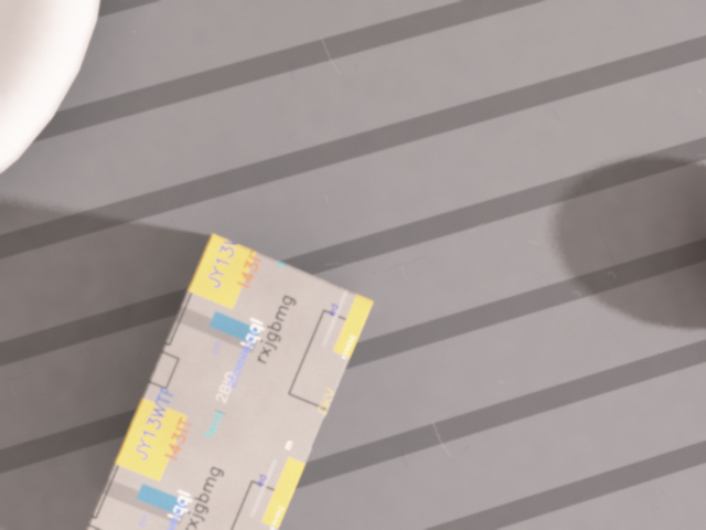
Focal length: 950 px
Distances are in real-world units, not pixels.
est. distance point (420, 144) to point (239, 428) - 160 millimeters.
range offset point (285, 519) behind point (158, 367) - 82 millimeters.
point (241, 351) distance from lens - 350 millimeters.
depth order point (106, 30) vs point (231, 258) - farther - Point (106, 30).
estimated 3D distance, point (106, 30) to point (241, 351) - 168 millimeters.
